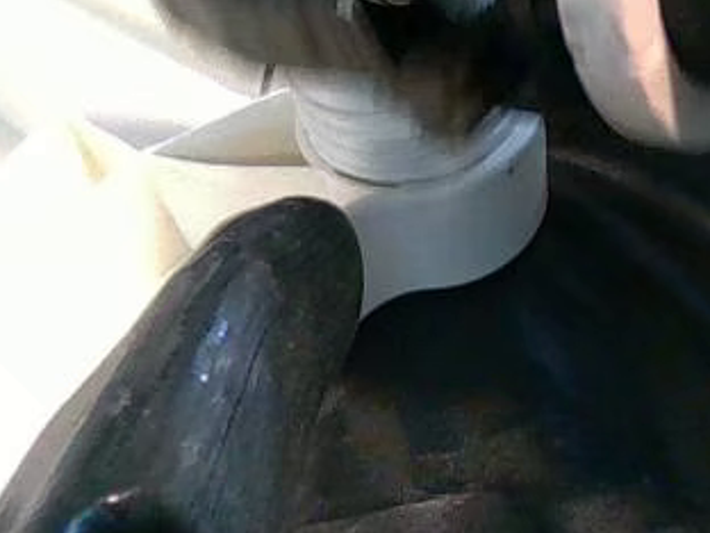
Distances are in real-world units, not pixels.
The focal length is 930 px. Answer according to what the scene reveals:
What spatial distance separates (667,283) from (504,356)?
0.038 metres

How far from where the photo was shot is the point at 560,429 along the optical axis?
0.182 m

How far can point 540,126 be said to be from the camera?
0.194m

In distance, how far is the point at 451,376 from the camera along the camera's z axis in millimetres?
197

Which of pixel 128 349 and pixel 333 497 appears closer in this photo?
pixel 128 349

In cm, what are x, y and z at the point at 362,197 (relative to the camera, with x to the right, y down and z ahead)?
(0.2, -1.5, 19.4)

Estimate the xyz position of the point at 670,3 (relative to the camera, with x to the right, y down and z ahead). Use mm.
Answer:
(34, -29, 96)

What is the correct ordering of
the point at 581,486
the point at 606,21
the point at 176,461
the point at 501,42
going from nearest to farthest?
the point at 176,461 < the point at 606,21 < the point at 501,42 < the point at 581,486

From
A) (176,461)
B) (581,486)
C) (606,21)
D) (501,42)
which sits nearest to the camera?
(176,461)

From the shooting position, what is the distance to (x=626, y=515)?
0.168 metres

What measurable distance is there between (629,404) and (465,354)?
3.6 centimetres

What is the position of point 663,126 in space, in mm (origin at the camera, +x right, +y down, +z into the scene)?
(37, -17, 107)

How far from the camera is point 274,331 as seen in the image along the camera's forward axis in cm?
7.6

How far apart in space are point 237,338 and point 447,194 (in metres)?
0.122

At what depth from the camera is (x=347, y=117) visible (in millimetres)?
180

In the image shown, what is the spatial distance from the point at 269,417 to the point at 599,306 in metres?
0.135

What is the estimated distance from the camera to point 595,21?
3.96 inches

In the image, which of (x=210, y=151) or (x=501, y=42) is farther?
(x=210, y=151)

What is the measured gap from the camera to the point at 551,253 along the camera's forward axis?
8.21 inches

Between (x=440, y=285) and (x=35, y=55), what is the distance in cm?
14.9

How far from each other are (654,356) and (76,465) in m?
0.144

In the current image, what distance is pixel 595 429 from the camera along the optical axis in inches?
7.08

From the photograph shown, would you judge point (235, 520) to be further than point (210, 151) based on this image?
No
